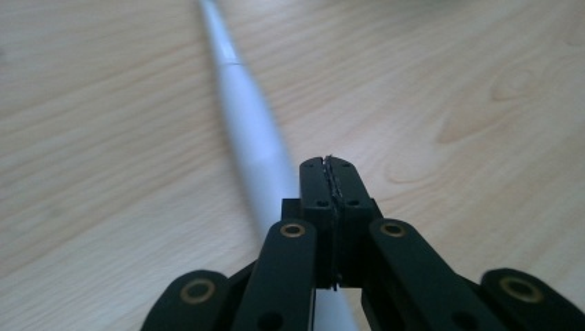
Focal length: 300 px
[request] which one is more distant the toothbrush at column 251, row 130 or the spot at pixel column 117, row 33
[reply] spot at pixel column 117, row 33
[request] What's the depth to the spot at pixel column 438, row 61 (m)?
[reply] 0.200
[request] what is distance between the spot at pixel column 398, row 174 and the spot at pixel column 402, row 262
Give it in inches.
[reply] 4.2
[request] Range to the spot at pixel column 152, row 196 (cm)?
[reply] 14.1
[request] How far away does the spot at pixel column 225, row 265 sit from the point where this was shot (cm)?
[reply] 13.2
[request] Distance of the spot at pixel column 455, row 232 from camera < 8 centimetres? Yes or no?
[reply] no
